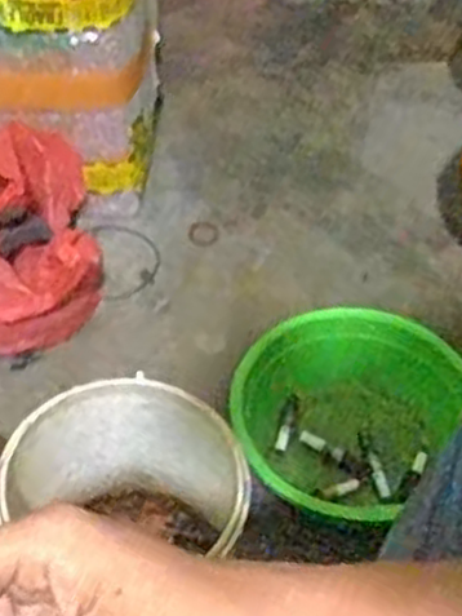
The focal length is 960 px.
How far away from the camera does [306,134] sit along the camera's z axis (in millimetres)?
1228

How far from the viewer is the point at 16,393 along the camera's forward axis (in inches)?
38.32

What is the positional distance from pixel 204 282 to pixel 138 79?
23.8cm

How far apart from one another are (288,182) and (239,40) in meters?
0.30

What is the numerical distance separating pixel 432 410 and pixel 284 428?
146mm

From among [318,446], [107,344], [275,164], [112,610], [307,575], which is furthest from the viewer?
[275,164]

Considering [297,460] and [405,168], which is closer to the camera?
[297,460]

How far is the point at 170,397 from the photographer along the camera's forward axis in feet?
2.44

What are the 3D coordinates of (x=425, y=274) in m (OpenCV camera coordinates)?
(0.225, -0.040, 1.128)

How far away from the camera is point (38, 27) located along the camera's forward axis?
0.91m

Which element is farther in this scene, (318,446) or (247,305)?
(247,305)

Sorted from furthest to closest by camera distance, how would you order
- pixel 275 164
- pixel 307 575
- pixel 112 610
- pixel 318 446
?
pixel 275 164 → pixel 318 446 → pixel 307 575 → pixel 112 610

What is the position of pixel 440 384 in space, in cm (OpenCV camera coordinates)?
(20.0, 7.2, 93.4)

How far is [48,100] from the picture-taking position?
996 millimetres

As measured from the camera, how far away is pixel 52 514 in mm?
350

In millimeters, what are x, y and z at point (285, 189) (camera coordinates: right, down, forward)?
(66, -143, 1156)

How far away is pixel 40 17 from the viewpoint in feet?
2.98

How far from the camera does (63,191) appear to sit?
1.07m

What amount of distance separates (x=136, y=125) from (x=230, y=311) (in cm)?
23.4

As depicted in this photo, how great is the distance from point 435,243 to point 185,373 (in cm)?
32.8

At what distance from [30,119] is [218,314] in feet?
0.97

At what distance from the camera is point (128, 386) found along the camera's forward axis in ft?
2.44

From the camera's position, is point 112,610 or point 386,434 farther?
point 386,434
